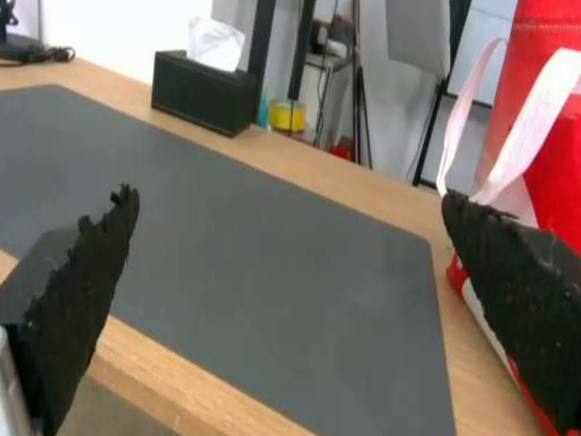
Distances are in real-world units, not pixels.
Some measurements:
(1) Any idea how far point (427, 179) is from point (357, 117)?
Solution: ~65.6 centimeters
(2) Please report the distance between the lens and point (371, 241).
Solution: ~57.4 centimeters
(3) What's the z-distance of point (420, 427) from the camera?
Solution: ~33.0 centimeters
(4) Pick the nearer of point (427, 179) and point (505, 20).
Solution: point (505, 20)
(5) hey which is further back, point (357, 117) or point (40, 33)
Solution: point (357, 117)
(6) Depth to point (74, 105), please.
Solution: ~68.1 centimeters
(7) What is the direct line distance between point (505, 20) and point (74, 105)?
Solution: ~280.7 centimeters
